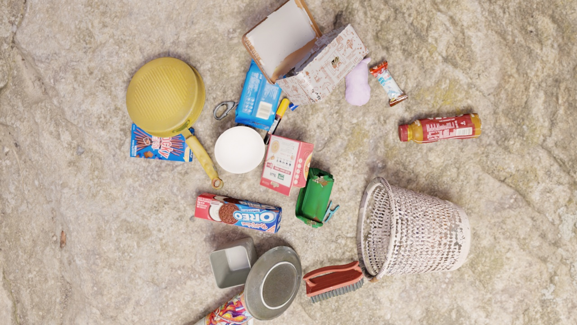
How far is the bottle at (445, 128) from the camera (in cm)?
94.9
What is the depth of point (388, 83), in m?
0.96
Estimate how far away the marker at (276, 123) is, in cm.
101.2
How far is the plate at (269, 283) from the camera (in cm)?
96.7
